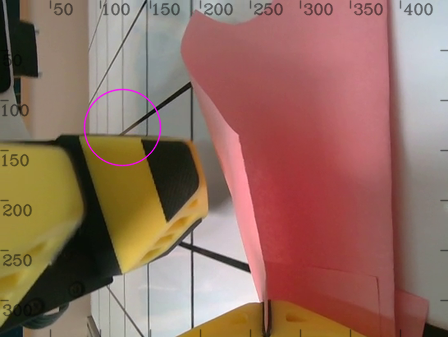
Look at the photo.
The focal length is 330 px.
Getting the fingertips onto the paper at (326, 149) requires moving 1.8 cm to the right, 4.2 cm up and 2.9 cm forward.
